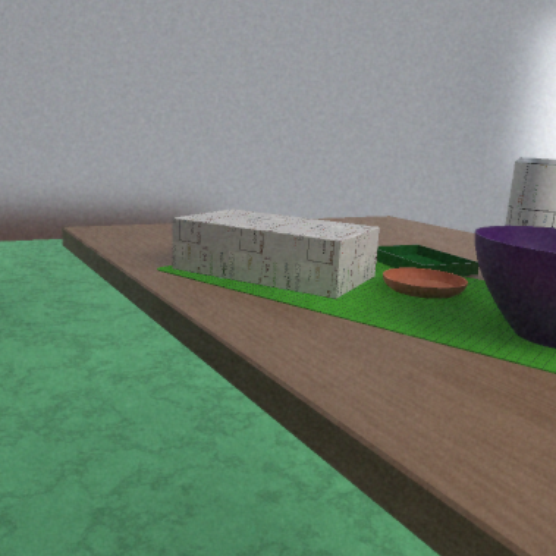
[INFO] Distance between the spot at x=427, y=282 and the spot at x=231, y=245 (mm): 206
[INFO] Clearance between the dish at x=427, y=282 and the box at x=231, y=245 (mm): 17
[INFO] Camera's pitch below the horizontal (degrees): 14
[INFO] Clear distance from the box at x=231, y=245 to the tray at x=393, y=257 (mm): 49
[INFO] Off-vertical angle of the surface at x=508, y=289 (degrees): 27
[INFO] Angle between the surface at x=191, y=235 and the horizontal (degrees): 90
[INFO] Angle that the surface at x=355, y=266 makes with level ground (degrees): 90
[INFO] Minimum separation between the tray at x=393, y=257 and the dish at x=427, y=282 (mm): 9
